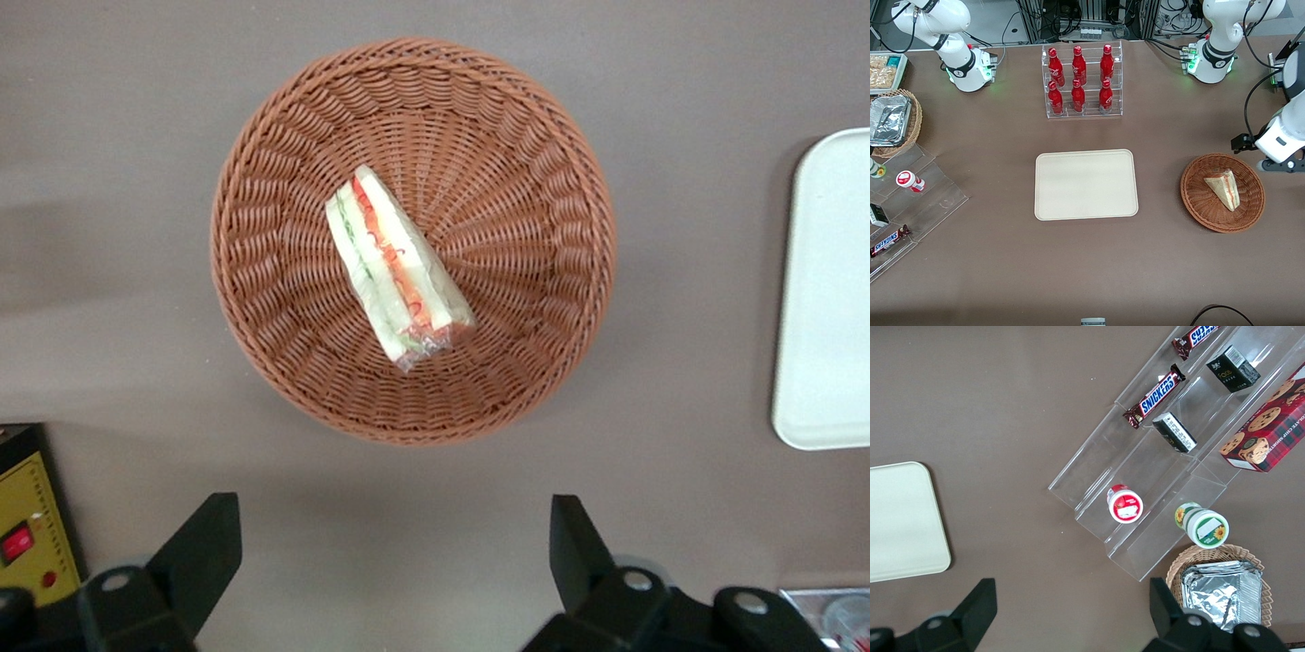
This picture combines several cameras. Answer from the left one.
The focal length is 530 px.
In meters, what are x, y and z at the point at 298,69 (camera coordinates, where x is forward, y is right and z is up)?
(0.394, -0.105, 0.199)

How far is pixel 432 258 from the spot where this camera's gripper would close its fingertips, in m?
0.220

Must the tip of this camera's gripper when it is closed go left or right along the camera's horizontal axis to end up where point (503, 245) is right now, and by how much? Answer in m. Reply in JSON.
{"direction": "right", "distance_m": 0.063}

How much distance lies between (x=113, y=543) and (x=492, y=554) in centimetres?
38.0

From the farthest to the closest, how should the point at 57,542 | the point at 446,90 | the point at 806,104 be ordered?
the point at 57,542 > the point at 806,104 > the point at 446,90

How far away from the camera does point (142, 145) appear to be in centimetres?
41.4

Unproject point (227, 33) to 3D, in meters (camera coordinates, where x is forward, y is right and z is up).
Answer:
(0.389, -0.157, 0.223)

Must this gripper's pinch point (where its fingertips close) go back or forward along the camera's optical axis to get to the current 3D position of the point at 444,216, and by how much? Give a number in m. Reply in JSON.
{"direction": "forward", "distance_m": 0.239}

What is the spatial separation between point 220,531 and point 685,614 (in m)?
0.109

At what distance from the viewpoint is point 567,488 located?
0.490 metres

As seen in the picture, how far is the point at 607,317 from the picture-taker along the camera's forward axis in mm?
442

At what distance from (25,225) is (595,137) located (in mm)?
469

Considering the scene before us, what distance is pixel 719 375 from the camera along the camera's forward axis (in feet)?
1.489

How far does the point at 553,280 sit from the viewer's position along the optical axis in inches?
16.47

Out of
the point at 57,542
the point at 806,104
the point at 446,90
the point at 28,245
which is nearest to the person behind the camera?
the point at 446,90

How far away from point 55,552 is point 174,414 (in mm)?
176

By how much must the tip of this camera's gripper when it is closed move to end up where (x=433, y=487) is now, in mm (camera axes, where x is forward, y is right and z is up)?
(331, 8, -92)

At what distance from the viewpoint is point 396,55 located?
33.7cm

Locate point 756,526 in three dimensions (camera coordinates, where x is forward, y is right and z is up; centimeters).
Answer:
(49.5, 30.1, -18.3)

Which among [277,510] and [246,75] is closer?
[246,75]

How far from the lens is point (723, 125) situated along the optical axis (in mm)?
396

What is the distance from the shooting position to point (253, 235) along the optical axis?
40.2 centimetres

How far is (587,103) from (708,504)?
37.5 cm

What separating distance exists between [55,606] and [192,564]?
2.5 cm

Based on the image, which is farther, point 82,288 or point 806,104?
point 82,288

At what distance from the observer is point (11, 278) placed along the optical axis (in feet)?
1.474
